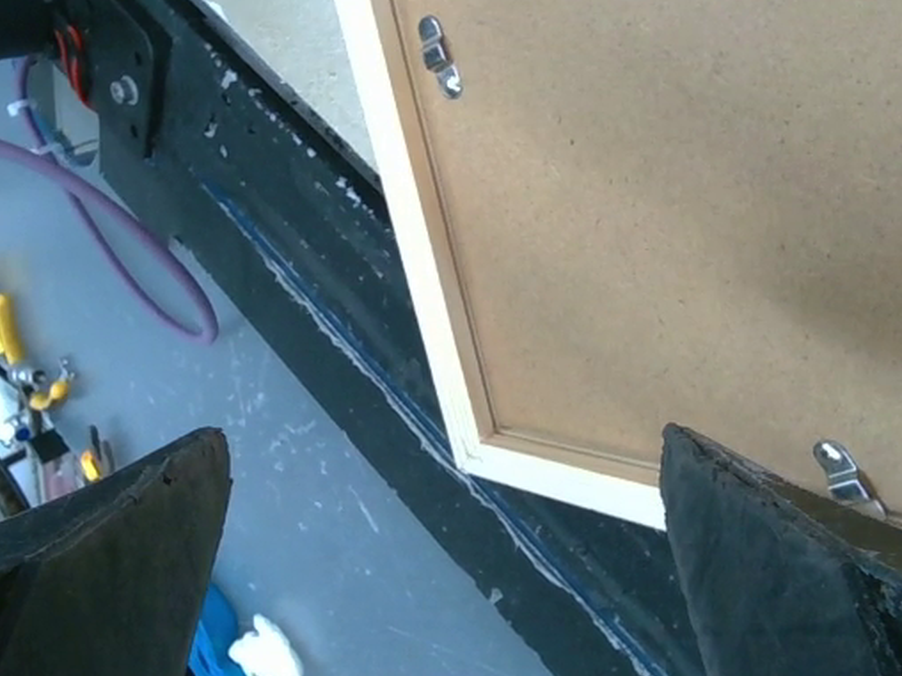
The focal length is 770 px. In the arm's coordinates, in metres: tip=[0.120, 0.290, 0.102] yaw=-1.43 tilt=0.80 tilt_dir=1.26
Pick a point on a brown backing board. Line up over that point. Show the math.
Brown backing board: at (810, 139)
Spot straight below the gripper: (656, 301)
Offset right in the picture ~ 0.029 m
Offset up in the picture ~ 0.049 m
Picture right, in the arm's axes = (cos(yaw), sin(yaw)) = (cos(-1.43), sin(-1.43)) = (0.140, -0.990)
Picture up, in the arm's axes = (-sin(yaw), cos(yaw)) = (0.990, 0.140)
Move = offset right * picture right + offset up * picture up = 0.029 * (0.140, -0.990) + 0.049 * (0.990, 0.140) = (0.053, -0.022) m
Target = tip + move = (0.120, 0.290) + (0.053, -0.022) = (0.173, 0.268) m
Distance to move = sqrt(0.053**2 + (-0.022)**2) = 0.057 m
Lined up already (within 0.02 m)? 0.057 >= 0.02, so no
